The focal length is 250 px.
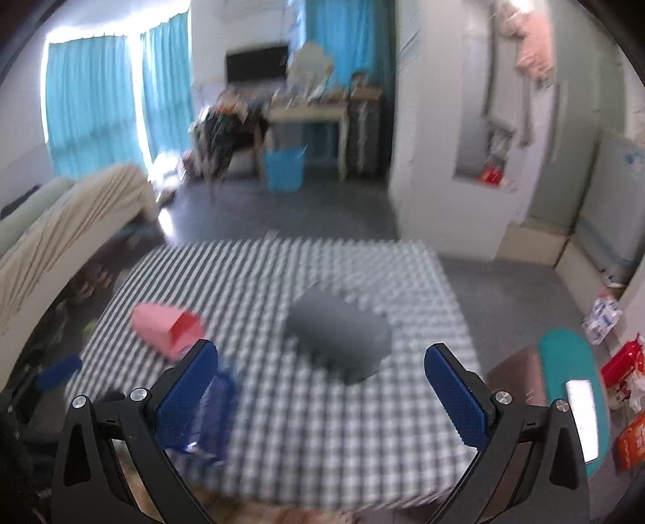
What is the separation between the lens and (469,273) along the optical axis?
3.930ft

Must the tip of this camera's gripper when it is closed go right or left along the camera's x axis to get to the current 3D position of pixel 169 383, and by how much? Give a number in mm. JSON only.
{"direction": "left", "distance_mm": 54}

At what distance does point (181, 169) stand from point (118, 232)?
1261mm

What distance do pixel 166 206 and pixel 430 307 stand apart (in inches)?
95.48

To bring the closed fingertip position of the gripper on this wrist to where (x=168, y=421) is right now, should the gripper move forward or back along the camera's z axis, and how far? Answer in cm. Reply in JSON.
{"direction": "back", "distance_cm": 7.0}

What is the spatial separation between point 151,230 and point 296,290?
72.18 inches

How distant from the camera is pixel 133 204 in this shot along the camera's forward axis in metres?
1.232

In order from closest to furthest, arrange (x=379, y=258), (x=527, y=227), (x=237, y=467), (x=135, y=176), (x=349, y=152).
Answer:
(x=237, y=467), (x=379, y=258), (x=527, y=227), (x=135, y=176), (x=349, y=152)

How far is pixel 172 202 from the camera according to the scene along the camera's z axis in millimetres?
2045

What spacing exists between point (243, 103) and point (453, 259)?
173.3 centimetres

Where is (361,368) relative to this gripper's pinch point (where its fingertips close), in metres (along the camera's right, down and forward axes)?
(0.038, 0.060, 0.104)

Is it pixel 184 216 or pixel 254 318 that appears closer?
pixel 254 318

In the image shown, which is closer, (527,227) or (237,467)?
(237,467)

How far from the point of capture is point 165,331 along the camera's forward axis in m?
0.232

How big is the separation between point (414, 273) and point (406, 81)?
4.665 ft

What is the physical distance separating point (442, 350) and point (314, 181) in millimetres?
2267

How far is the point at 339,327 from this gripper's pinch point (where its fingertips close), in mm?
112

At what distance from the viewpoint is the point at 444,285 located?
1.209ft

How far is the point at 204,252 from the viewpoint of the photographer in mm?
447

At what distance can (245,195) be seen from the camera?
2.001 metres

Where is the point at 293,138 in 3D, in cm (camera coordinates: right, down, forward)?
(-31.7, -144.2, 241.6)

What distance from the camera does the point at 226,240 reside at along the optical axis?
1.450 meters

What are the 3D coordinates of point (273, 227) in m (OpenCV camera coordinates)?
(-0.315, -0.284, 1.564)

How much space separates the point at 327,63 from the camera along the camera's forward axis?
70.88 inches

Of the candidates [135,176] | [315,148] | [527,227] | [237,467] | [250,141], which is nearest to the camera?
[237,467]

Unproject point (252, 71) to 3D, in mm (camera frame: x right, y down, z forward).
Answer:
(-744, -2120, 1935)

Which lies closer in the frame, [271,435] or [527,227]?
[271,435]
